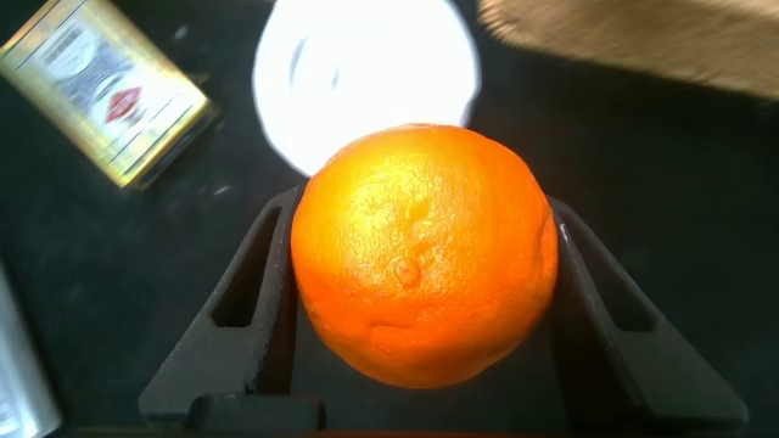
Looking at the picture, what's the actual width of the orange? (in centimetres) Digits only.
6.4
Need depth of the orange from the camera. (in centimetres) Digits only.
8.1
